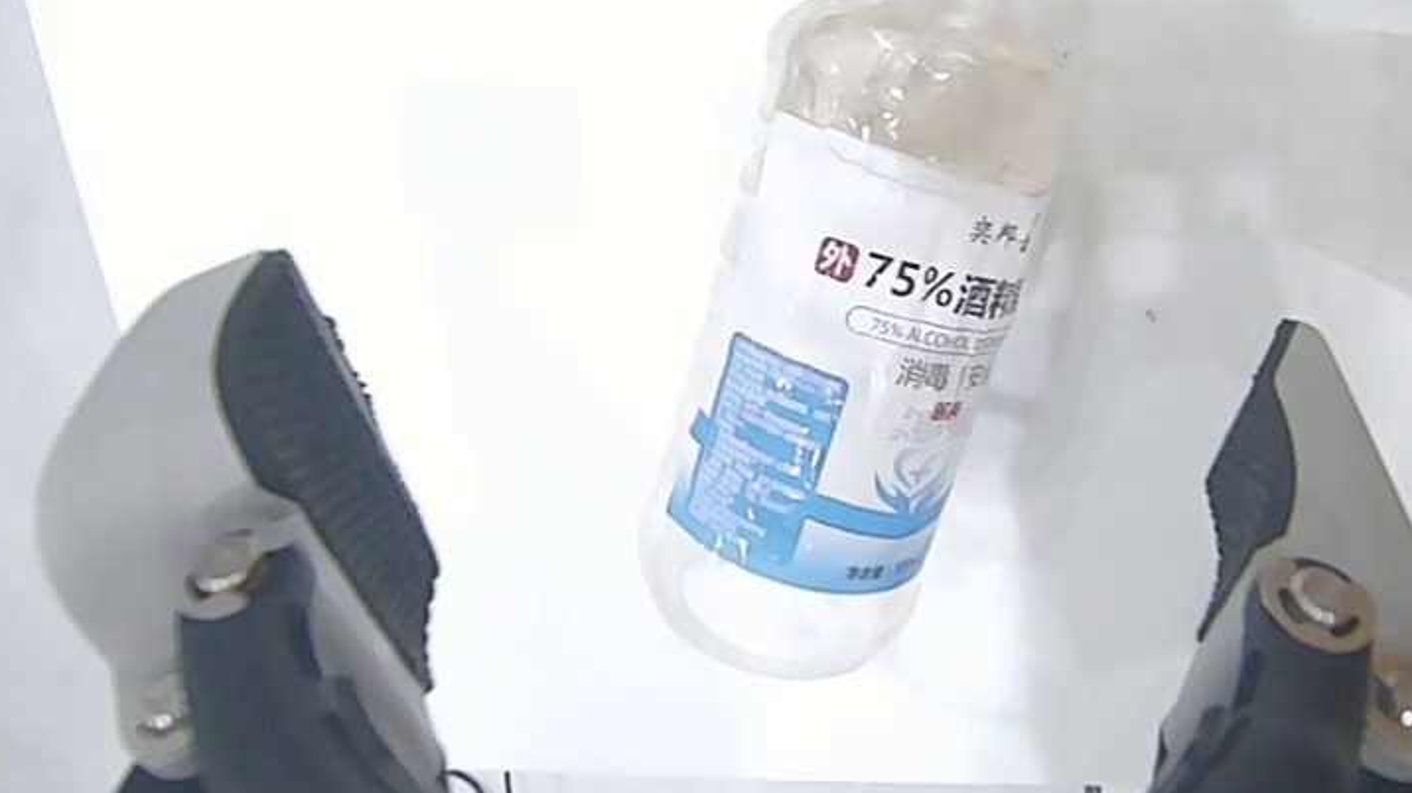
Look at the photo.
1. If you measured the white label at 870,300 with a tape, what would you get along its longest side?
Approximately 0.087m.
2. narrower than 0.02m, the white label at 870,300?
No.
